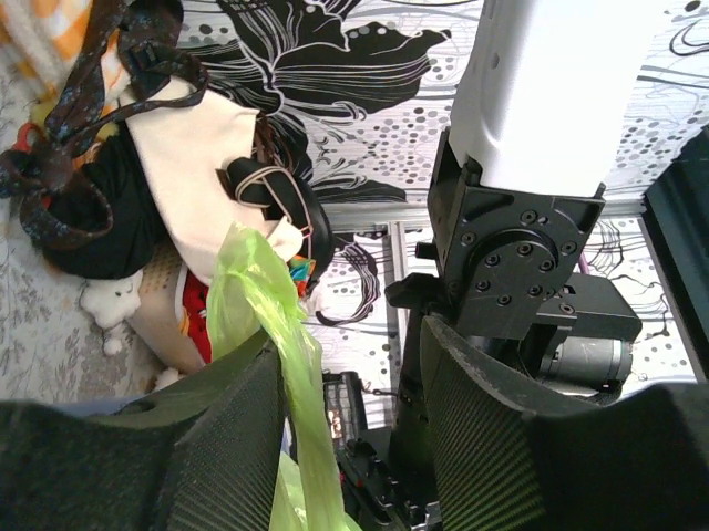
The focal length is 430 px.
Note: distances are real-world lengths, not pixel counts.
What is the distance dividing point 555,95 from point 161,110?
522mm

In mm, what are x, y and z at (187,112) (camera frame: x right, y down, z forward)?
(-224, -213, 569)

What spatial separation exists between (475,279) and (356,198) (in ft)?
2.49

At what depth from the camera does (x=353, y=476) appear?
10.37 inches

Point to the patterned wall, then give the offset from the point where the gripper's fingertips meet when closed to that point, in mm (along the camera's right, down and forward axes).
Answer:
(366,66), offset (15, -320, 480)

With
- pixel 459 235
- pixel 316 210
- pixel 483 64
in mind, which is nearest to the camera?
pixel 483 64

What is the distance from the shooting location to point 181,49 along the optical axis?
597 millimetres

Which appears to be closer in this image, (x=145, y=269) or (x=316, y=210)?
(x=145, y=269)

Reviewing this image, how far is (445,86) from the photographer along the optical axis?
660mm

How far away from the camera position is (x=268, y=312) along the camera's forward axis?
0.13 metres

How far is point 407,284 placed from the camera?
24.4 centimetres

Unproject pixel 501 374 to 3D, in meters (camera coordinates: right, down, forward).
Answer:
(0.031, 0.022, 0.091)

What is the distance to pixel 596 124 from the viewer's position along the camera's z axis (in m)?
0.15

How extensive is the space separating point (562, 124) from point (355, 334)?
28.34 inches

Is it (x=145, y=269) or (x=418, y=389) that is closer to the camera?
(x=418, y=389)

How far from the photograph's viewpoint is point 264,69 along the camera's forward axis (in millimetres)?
632

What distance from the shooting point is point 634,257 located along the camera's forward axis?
0.90 m

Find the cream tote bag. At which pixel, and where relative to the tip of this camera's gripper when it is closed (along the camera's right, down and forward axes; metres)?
[188, 144], offset (-0.227, -0.191, 0.431)

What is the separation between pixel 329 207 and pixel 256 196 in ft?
0.93
